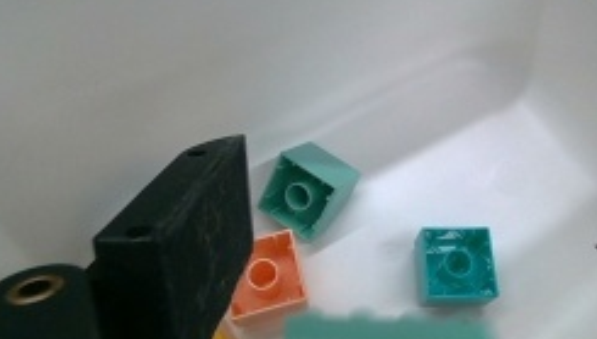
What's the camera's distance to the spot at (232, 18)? 19.6 cm
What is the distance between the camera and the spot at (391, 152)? 27.4 cm
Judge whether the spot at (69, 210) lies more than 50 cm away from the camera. nope
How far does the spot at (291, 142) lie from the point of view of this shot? 27.2 cm
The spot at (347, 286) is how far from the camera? 24.7 cm
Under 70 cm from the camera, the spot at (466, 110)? yep
